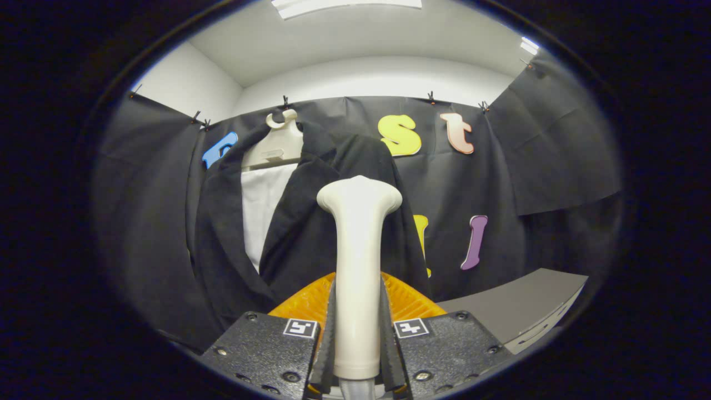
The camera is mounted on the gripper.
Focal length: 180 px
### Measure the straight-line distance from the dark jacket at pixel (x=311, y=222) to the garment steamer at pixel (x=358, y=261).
about 14.4 centimeters

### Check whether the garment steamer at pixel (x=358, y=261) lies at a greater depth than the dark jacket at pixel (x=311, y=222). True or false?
false

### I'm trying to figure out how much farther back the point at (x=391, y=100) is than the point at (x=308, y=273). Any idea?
about 55.6 centimeters

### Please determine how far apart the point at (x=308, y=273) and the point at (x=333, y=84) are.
about 115.0 centimeters

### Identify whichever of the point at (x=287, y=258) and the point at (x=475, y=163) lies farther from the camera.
the point at (x=475, y=163)

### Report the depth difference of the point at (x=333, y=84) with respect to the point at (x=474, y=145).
about 12.1 centimeters

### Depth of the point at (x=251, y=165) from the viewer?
about 27.1 centimeters

